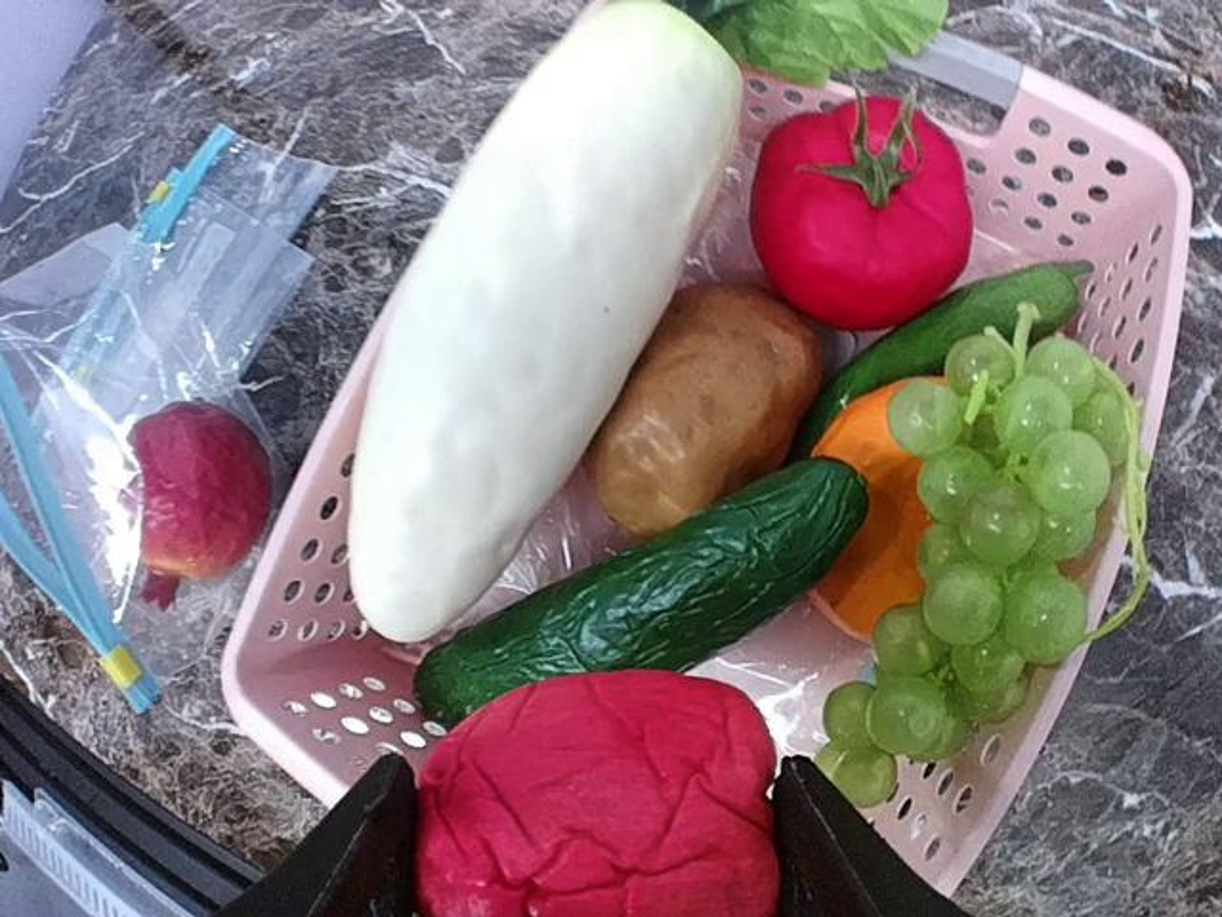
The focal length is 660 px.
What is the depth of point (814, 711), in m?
0.207
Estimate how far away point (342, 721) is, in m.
0.188
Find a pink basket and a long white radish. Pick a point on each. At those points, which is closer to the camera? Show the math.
Pink basket: pixel (1072, 182), depth: about 17.2 cm
Long white radish: pixel (527, 304), depth: about 14.9 cm
Comparison: 14.9 < 17.2
Closer to the camera: long white radish
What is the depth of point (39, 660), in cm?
31.3
